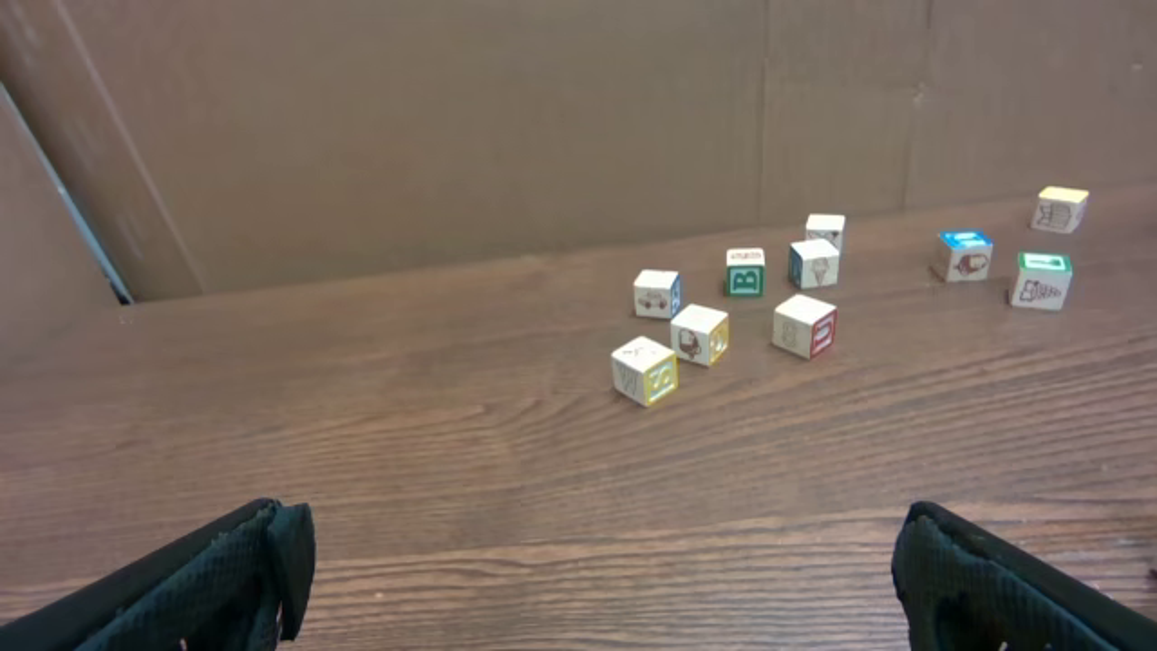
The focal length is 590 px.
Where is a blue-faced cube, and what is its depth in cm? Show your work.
Pixel: (962, 263)
Opposite edges: (963, 232), (963, 279)
Size in pixels = 279 − 232 = 47 px
Physical size ≈ 3.7 cm
Distance from the camera = focal length × physical size / size in pixels = 590 × 3.7 / 47 = 46.4 cm
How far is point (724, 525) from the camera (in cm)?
29.4
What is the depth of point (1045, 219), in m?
0.515
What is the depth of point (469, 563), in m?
0.294
